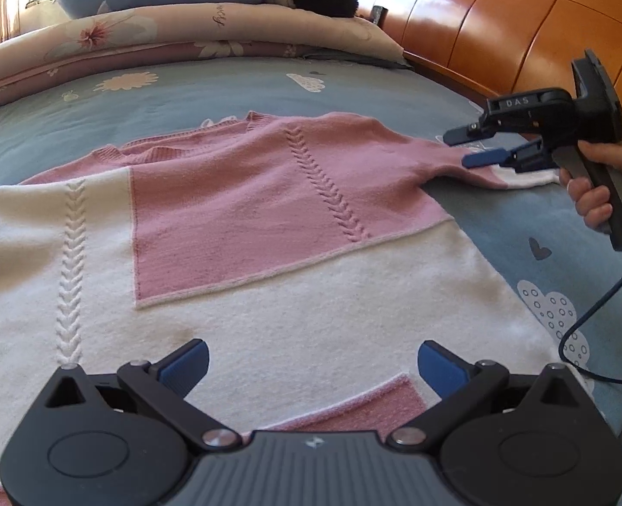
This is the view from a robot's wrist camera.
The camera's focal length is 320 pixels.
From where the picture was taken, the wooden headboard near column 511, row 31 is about 610 mm away.
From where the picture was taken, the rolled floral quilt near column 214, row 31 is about 668 mm away.
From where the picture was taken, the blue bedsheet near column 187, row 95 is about 481 mm away.
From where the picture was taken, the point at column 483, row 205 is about 349 mm away.
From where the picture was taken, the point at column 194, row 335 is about 179 mm away.
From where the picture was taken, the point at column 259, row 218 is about 263 mm away.
